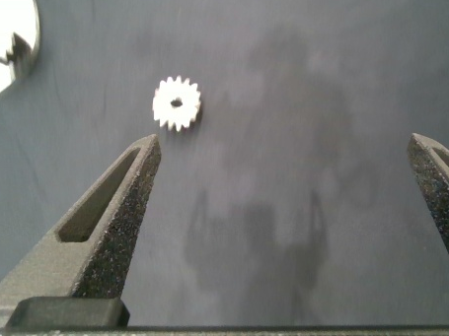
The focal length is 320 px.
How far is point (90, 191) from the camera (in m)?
0.091
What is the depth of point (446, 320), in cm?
29.8
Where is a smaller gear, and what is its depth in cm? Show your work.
Location: (176, 100)
Edges: (168, 129), (183, 82)
Span in the image = √((183 − 168)² + (129 − 82)²) = 49 px
Physical span ≈ 4.5 cm
Depth = focal length × physical span / span in the image = 320 × 4.5 / 49 = 29.4 cm
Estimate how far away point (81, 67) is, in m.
0.313
